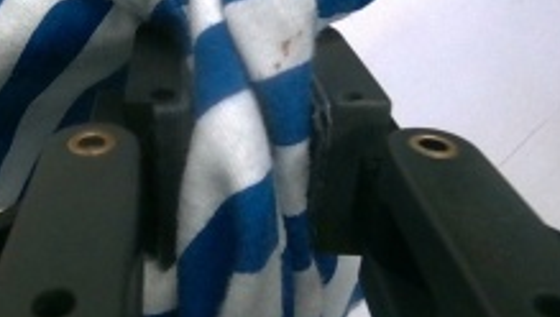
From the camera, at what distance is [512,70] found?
18.78 inches

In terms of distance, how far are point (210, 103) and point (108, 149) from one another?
17 mm

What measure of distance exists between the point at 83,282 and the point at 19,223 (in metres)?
0.01

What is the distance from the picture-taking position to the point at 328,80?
92 millimetres

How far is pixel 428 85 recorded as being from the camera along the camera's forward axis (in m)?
0.46

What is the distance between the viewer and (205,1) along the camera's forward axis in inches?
3.53

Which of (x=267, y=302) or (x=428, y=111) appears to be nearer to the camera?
(x=267, y=302)

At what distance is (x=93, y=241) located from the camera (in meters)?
0.06

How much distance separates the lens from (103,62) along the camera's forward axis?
10.3 cm

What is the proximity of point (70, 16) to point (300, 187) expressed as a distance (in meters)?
0.05

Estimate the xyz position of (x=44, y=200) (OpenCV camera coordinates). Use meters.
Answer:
(-0.028, 0.005, 0.064)

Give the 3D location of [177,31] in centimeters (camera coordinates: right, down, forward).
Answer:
(-1.8, -2.2, 9.3)

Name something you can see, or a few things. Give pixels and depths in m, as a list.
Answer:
- cloth (241, 65): 0.087 m

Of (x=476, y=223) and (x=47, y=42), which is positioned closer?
(x=476, y=223)

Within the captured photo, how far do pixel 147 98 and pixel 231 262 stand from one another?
2.7cm

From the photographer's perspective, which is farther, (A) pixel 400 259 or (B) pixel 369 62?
(B) pixel 369 62

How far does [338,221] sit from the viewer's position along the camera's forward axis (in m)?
0.09

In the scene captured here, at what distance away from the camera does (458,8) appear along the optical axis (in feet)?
1.61
